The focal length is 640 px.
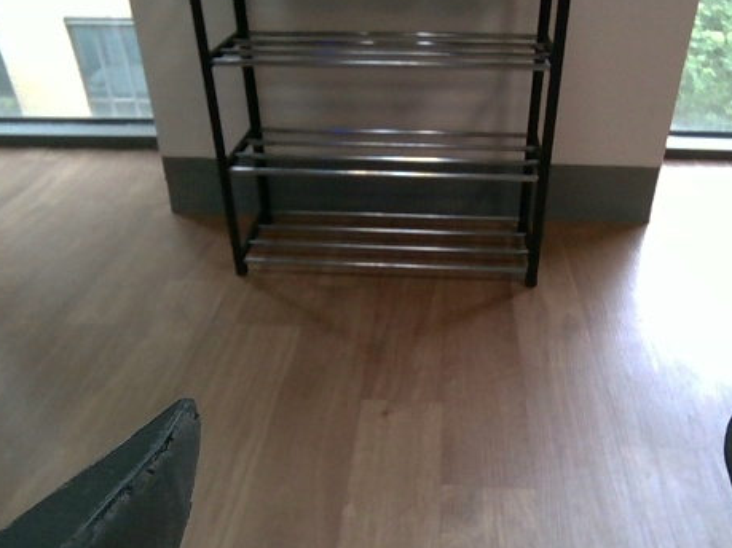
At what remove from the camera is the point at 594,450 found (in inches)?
28.99

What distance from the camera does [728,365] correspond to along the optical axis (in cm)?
84.7

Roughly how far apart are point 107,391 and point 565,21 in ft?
2.566

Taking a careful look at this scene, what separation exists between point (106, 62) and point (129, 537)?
155.5cm

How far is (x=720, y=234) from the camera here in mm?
1146

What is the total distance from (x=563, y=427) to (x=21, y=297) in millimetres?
873

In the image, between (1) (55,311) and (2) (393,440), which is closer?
(2) (393,440)

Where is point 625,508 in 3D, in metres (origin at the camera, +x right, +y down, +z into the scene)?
(0.282, 0.255, 0.664)

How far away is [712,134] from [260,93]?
100.0cm

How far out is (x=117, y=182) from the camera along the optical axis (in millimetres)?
1458

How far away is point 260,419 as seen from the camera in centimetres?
81.1

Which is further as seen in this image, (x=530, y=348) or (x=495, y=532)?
(x=530, y=348)

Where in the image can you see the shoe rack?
[388, 99]

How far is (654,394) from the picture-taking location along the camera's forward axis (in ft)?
2.648

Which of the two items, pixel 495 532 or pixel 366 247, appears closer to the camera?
pixel 495 532

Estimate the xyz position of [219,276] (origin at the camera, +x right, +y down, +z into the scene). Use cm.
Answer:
(-24.9, 0.4, 110.7)

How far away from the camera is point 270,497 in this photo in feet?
2.324

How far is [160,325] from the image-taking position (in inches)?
38.97
